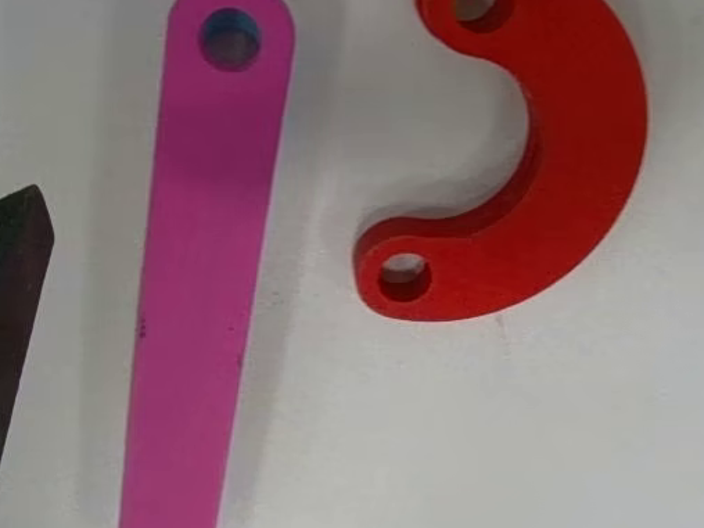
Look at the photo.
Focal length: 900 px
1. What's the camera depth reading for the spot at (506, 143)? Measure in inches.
6.2
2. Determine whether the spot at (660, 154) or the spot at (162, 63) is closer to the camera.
spot at (162, 63)
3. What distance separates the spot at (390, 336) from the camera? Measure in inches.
6.9
